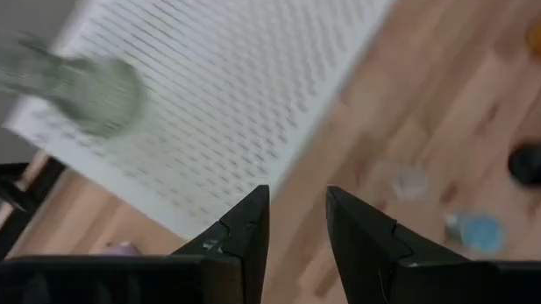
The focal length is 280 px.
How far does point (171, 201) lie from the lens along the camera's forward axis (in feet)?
0.807

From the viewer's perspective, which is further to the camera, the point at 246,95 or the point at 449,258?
the point at 246,95

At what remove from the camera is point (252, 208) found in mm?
84

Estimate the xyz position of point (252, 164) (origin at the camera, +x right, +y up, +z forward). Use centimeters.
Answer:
(-1.6, -1.1, 24.6)

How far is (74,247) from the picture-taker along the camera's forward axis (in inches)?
15.79

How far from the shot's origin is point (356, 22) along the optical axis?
247 mm

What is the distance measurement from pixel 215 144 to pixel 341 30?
0.486 feet

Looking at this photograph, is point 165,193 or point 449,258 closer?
point 449,258

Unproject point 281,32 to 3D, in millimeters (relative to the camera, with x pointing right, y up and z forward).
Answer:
(10, 104, 248)

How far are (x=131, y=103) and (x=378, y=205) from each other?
1.092 feet

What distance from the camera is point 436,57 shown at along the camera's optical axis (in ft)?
1.309

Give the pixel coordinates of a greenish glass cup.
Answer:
[97,89]

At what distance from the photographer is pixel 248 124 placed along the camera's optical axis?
247 millimetres

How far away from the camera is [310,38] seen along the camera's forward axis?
0.813 feet

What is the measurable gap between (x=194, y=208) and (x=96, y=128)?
10.0 cm

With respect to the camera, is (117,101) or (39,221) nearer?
(117,101)

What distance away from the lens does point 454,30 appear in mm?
399

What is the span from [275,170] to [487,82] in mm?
359
